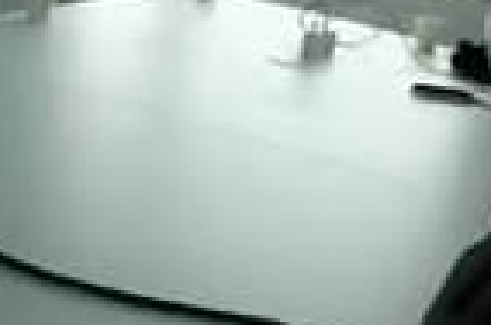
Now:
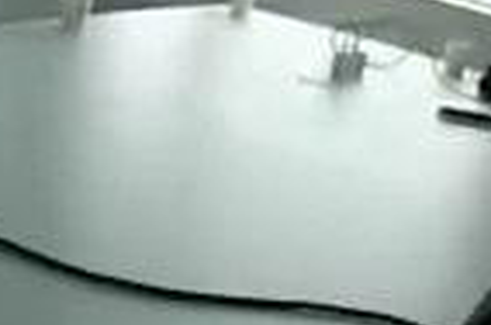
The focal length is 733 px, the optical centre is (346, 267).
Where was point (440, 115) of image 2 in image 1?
[414, 92]
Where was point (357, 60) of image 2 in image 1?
[328, 40]
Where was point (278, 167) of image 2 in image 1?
[249, 152]
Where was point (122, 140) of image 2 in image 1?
[91, 130]
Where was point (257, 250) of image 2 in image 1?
[230, 238]
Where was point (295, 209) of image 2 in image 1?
[268, 194]
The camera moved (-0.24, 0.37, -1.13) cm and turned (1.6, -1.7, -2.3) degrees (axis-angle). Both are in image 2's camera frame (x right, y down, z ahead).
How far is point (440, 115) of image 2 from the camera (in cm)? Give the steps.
Match in image 1: (414, 92)
Lens distortion: too large to triangulate
Depth by eye ≈ 131.4 cm
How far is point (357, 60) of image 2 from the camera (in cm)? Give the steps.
Match in image 1: (328, 40)
Lens distortion: too large to triangulate
Depth by eye ≈ 149.3 cm
